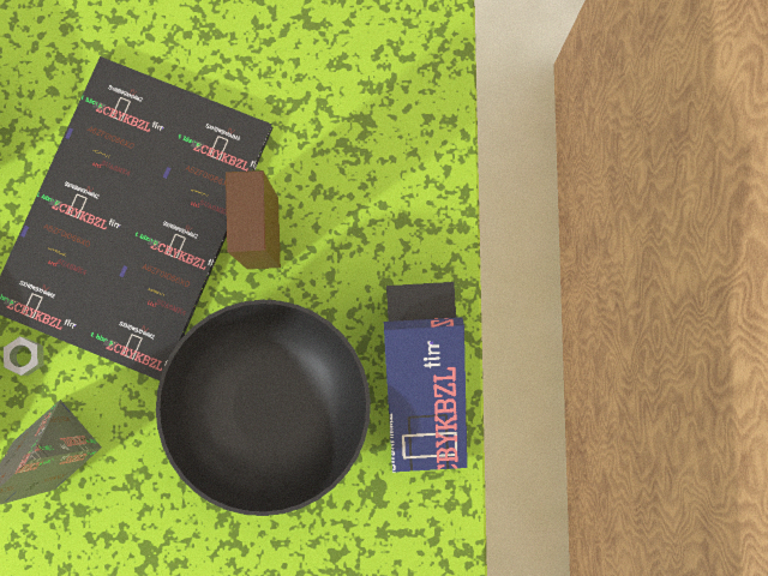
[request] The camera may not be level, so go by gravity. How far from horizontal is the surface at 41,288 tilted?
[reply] 0 deg
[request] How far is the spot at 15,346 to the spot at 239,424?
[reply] 7 inches
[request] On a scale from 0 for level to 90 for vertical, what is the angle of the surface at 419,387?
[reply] 30 deg
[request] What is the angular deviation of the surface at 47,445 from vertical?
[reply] 0 deg
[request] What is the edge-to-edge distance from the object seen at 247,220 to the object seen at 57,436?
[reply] 7 inches
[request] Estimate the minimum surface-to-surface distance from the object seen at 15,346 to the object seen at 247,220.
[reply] 7 inches
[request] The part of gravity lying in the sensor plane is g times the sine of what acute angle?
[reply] 7 deg
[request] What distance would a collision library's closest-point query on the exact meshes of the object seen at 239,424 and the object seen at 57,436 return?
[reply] 2 inches
